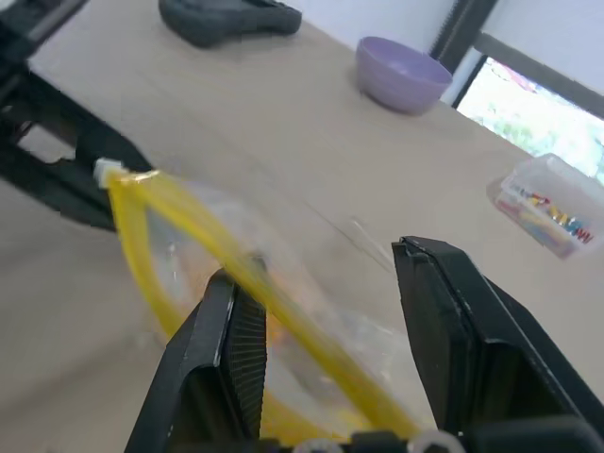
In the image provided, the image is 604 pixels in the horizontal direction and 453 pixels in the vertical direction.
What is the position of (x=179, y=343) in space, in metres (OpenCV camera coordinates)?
(-0.021, 0.021, 0.067)

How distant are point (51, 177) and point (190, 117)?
193mm

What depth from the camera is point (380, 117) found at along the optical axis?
453 mm

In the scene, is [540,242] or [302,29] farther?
[302,29]

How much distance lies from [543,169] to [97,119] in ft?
1.410

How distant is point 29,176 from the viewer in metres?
0.138

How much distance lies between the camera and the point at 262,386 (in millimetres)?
78

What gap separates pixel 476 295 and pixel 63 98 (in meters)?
0.162

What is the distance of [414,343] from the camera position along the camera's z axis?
8.1 centimetres

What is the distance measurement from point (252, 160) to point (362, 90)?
9.94 inches

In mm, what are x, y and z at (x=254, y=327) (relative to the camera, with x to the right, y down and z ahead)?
(-9, 21, 78)

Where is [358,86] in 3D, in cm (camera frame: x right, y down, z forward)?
(7.9, -18.6, 49.6)

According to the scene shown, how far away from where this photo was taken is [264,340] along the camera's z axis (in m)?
0.082

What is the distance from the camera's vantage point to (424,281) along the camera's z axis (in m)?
0.075

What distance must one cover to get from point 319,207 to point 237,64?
0.759ft

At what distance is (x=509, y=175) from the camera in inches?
17.27

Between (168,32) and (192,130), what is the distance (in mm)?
193

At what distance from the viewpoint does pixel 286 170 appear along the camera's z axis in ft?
1.042

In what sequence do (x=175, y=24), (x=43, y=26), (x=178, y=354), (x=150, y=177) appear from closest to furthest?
(x=178, y=354) → (x=150, y=177) → (x=43, y=26) → (x=175, y=24)

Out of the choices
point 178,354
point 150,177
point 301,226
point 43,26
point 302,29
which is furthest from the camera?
point 302,29

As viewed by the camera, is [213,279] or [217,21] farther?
[217,21]

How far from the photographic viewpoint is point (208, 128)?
12.45 inches

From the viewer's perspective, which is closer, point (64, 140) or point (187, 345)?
point (187, 345)
